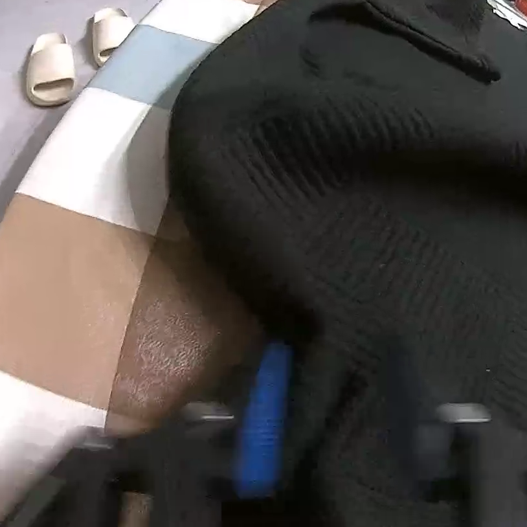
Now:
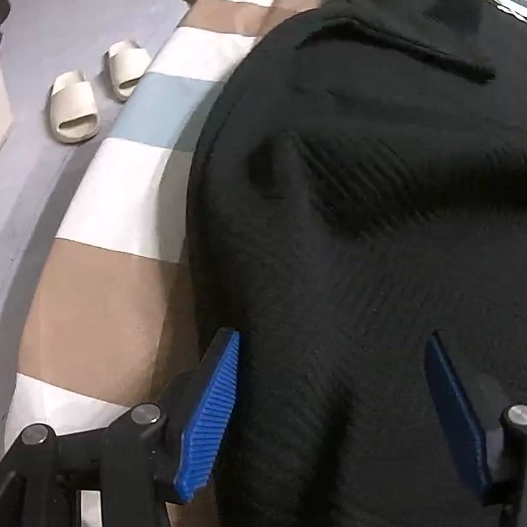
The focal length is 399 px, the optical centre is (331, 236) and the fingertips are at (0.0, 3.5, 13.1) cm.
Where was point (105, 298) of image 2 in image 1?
[68, 267]
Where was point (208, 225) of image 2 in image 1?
[198, 182]
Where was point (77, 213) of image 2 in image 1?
[41, 168]
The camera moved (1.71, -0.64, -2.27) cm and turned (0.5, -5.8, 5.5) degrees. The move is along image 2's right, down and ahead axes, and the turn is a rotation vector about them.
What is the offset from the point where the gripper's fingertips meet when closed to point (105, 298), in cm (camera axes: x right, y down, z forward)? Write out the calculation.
In image 1: (68, 267)
Lens distortion: too large to triangulate
Estimated depth ≈ 16.4 cm
Right of the camera ≈ -10.6 cm
Down from the camera ≈ 2.9 cm
From the fingertips = (right, down, depth) − fingertips = (-10.6, 2.9, 16.4) − (0.0, 3.5, 13.1) = (-10.6, -0.6, 3.3) cm
Would the fingertips close on that exact spot? no
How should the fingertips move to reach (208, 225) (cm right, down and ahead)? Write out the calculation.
In image 1: (198, 182)
Lens distortion: small
With the camera's turn undone = (198, 182) rotated by (-0.5, 5.8, -5.5) degrees = (237, 198)
Shift in x = 237 − 208 = 29 px
Pixels from centre = 237 − 331 = -94 px
Depth = (focal length × move right − pixels from centre × move ahead) ÷ shift = (399 × 1.71 − (-94) × (-2.27)) ÷ 29 = (682.29 − 213.38) ÷ 29 = 468.91 ÷ 29 = 16.2 cm
Right of the camera ≈ -5.2 cm
Down from the camera ≈ -0.5 cm
From the fingertips = (right, down, depth) − fingertips = (-5.2, -0.5, 16.2) − (0.0, 3.5, 13.1) = (-5.2, -4.0, 3.1) cm
Would the fingertips close on that exact spot? no
